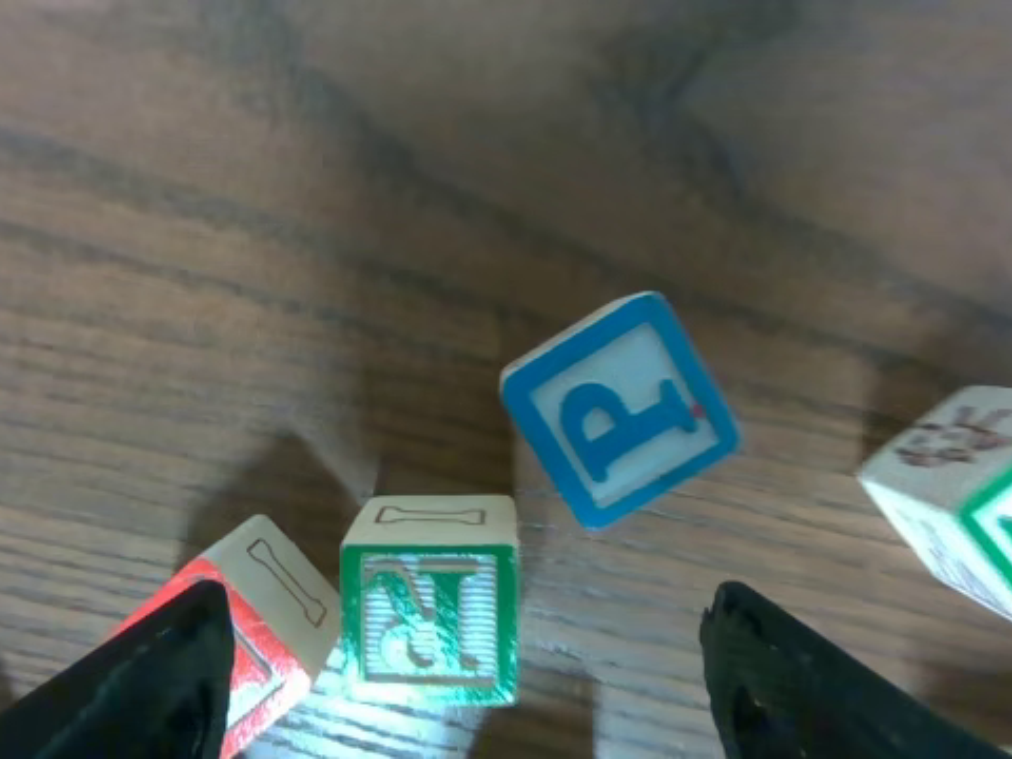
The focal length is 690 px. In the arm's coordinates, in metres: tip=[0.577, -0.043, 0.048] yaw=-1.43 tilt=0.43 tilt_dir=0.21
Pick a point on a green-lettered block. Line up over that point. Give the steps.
Green-lettered block: pixel (431, 545)
Spot straight below the gripper: (460, 580)
Offset right in the image ≈ -0.005 m
Offset up in the image ≈ 0.006 m
Image right, in the arm's axes = (cos(yaw), sin(yaw)) = (cos(-1.43), sin(-1.43)) = (0.140, -0.990)
Image up, in the arm's axes = (-sin(yaw), cos(yaw)) = (0.990, 0.140)
Move = offset right × image right + offset up × image up = -0.005 × (0.140, -0.990) + 0.006 × (0.990, 0.140) = (0.005, 0.006) m
New position = tip + move = (0.577, -0.043) + (0.005, 0.006) = (0.582, -0.037) m
Length of the move = √(0.005² + 0.006²) = 0.008 m
Lined up to begin with (within 0.02 m)? 0.008 < 0.02, so yes
